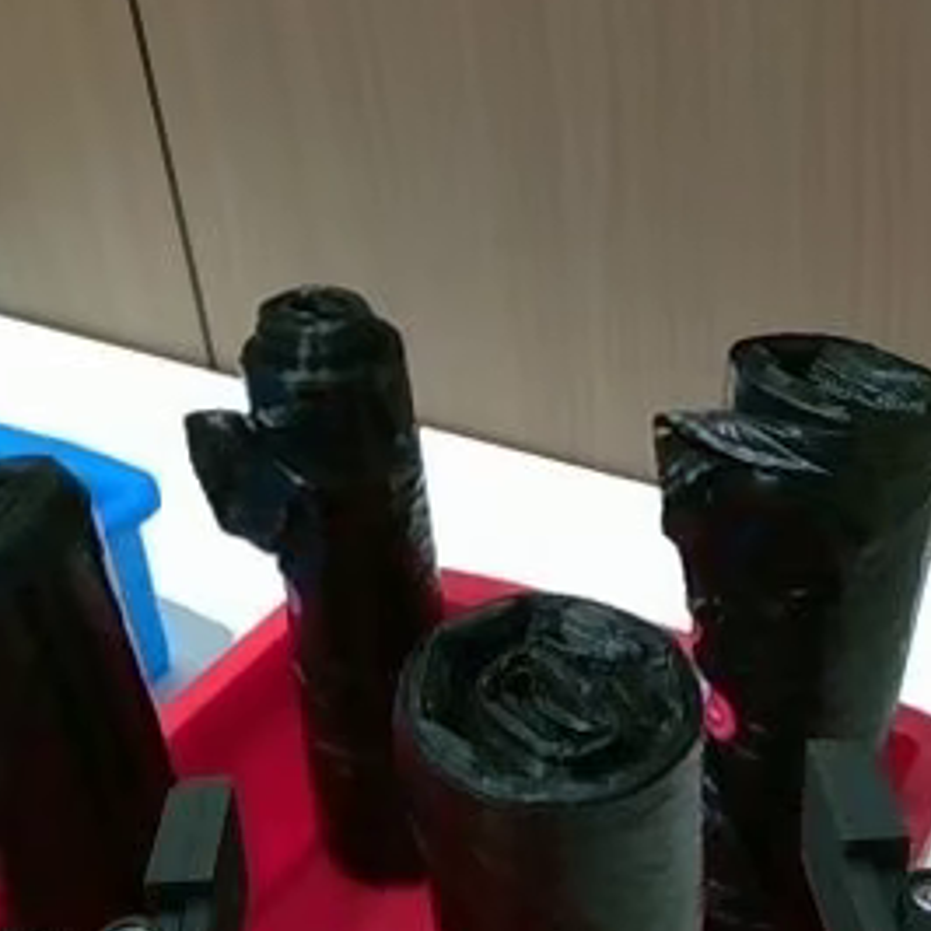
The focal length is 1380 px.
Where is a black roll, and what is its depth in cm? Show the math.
Location: (547, 708)
Endpoints: (420, 842), (696, 836)
Size in pixels = sqrt((696 - 420)^2 + (842 - 836)^2) = 276 px
Physical size ≈ 3.9 cm
Distance from the camera = focal length * physical size / size in pixels = 1380 * 3.9 / 276 = 19.5 cm
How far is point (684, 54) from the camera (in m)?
0.458
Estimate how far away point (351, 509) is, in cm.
32.0
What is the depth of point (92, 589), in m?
0.255
